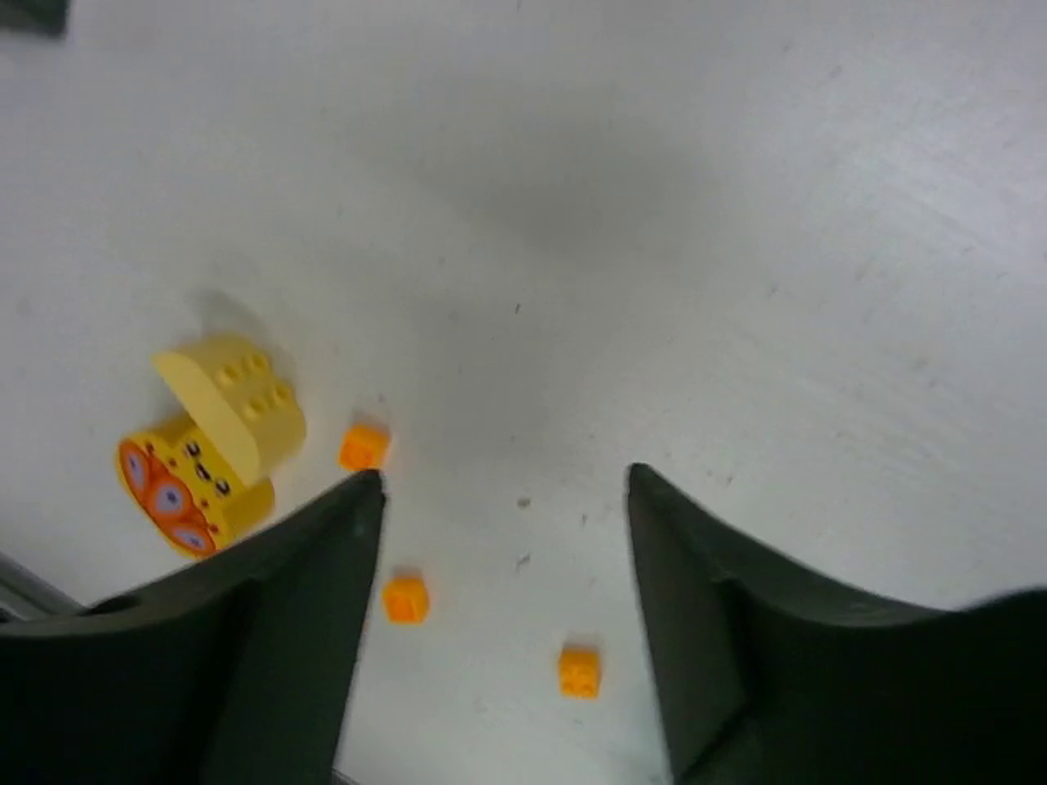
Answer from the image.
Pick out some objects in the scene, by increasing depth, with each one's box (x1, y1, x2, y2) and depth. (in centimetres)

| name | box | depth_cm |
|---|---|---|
| yellow toy block | [152, 335, 306, 486] | 24.6 |
| orange cube | [339, 422, 389, 471] | 25.8 |
| yellow toy block | [116, 414, 275, 558] | 26.1 |
| yellow toy block | [559, 646, 602, 700] | 27.0 |
| yellow toy block | [383, 576, 429, 625] | 27.8 |

